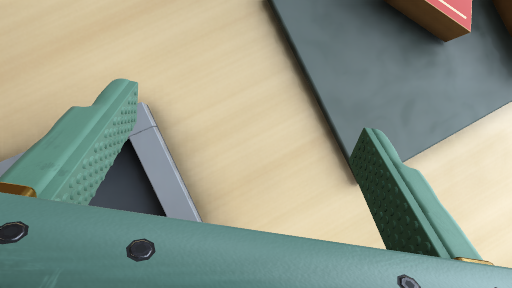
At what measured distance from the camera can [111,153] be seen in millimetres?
117

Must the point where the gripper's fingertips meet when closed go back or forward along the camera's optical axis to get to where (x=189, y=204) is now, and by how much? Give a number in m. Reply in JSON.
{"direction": "forward", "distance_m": 0.050}

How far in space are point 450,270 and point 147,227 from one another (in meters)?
0.062

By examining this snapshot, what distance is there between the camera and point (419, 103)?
232 millimetres

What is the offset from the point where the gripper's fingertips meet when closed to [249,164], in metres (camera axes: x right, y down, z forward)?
(-0.002, 0.023, 0.073)

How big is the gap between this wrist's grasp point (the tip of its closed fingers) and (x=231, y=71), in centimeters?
8.1

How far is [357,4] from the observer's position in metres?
0.225

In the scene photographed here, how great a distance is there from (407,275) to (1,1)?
0.837ft

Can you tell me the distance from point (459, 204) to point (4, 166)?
0.300m

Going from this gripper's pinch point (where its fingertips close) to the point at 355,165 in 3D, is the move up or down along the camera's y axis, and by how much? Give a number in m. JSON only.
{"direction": "down", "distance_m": 0.019}

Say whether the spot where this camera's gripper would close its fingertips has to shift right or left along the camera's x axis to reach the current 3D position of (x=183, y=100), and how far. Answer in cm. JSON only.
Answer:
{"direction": "left", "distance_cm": 4.5}

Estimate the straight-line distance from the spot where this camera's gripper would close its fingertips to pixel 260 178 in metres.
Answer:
0.081

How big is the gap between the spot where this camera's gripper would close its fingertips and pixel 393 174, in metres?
0.064

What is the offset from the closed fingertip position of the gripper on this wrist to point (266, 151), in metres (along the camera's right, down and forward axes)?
(0.009, 0.014, 0.074)

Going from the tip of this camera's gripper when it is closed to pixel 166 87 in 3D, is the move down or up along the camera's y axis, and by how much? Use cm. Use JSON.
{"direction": "up", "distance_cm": 2.8}

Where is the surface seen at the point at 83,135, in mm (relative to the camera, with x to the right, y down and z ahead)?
(-52, -3, 101)

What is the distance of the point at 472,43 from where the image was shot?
0.237 m

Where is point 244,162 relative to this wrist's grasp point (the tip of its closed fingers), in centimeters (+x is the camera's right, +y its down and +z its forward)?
(-0.6, 2.2, 7.2)

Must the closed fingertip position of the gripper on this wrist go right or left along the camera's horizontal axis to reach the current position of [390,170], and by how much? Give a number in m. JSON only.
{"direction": "right", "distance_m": 0.053}

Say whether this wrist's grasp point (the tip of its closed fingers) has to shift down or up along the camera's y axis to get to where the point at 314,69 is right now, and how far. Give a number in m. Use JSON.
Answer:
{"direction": "up", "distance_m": 0.040}
